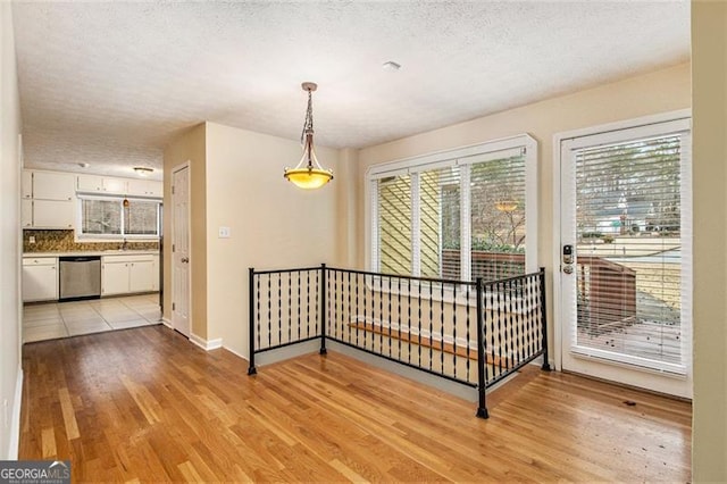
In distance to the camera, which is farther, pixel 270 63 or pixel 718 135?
pixel 270 63

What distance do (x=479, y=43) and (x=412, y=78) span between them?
0.63 m

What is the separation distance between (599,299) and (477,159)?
175 centimetres

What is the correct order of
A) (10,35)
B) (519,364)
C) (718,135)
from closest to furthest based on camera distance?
(718,135) → (10,35) → (519,364)

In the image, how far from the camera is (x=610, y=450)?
6.77ft

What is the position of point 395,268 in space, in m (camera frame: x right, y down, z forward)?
(0.43, 0.35, 4.77)

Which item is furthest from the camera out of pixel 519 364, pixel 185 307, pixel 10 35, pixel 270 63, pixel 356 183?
pixel 356 183

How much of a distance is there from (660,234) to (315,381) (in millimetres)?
2960

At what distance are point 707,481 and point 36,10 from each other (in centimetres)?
337

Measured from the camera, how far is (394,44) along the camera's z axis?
2.35 m

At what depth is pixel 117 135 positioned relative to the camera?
4348 millimetres

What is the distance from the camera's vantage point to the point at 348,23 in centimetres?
211

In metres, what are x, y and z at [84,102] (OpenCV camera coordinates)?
(-2.54, -1.27, 3.30)

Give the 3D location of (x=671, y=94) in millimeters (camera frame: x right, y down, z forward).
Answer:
(2302, -1098, 2709)

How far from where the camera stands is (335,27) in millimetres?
2148

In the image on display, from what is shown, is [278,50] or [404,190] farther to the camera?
[404,190]

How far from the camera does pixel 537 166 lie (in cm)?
339

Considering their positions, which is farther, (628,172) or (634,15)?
(628,172)

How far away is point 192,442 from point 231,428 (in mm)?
230

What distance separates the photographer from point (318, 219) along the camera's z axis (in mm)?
5035

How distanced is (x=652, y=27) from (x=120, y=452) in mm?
4001

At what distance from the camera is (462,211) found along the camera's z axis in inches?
157

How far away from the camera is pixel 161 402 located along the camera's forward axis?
265 cm
